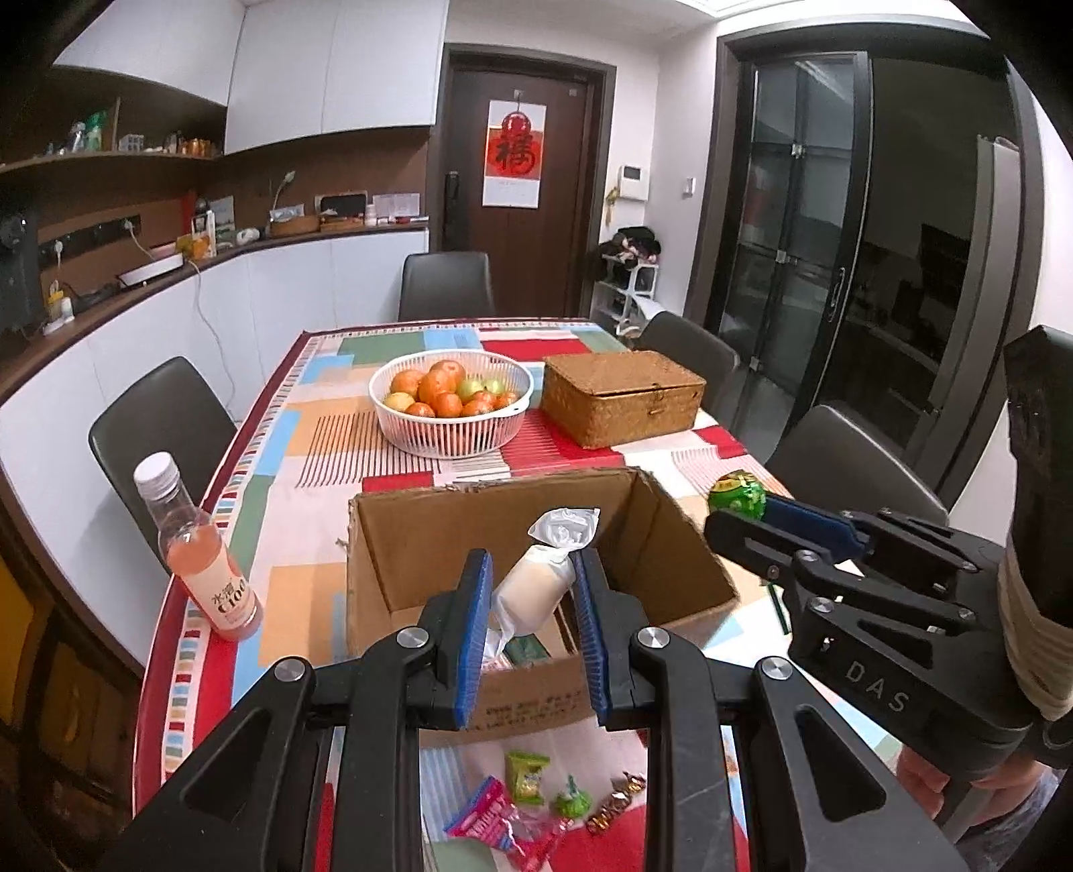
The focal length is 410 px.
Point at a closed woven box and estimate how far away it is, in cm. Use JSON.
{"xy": [621, 396], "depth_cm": 59.4}
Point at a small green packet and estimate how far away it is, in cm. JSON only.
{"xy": [527, 775], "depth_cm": 23.8}
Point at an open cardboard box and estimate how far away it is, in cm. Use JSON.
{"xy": [389, 537], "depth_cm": 30.3}
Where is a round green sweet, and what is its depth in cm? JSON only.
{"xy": [571, 799], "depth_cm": 21.5}
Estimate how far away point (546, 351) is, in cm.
98.1
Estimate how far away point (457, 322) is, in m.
1.13
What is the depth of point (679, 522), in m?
0.29
